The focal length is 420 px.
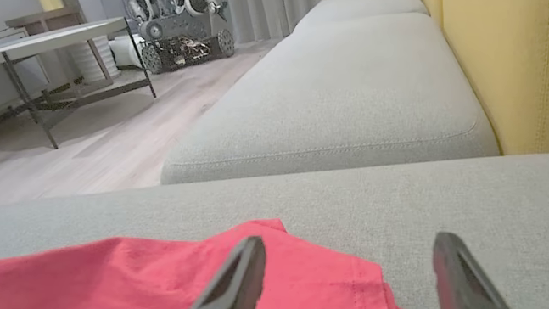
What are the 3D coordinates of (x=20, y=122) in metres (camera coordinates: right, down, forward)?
(-1.531, -0.178, 2.857)

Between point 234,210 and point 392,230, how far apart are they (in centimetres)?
16.9

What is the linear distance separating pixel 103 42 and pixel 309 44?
2.70 meters

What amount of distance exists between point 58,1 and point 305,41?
247.7 cm

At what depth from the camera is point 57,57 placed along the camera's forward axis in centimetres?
337.2

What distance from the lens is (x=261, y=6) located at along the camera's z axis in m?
3.82

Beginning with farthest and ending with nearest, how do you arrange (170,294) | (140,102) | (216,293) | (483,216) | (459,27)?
(140,102) > (459,27) > (483,216) > (170,294) > (216,293)

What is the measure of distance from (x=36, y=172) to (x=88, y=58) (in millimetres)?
1696

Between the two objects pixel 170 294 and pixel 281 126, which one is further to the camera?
pixel 281 126

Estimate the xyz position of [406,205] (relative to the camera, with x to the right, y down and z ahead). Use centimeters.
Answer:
(11.8, 4.5, 36.0)

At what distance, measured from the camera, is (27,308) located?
0.27 meters

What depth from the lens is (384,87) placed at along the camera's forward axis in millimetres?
746

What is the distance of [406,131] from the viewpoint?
61.8cm

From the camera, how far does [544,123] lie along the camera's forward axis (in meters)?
0.51

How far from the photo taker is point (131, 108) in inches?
102.84

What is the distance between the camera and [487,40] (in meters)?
0.69

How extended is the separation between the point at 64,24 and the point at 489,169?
325.3 cm

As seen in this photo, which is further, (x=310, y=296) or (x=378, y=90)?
(x=378, y=90)

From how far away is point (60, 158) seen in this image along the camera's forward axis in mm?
2043

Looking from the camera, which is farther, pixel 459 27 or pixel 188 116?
pixel 188 116

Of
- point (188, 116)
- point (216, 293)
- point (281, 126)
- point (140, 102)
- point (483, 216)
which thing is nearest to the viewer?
point (216, 293)

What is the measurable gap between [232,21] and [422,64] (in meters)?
3.25

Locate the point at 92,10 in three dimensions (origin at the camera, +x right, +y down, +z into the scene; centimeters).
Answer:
(-147.8, -116.5, 391.1)
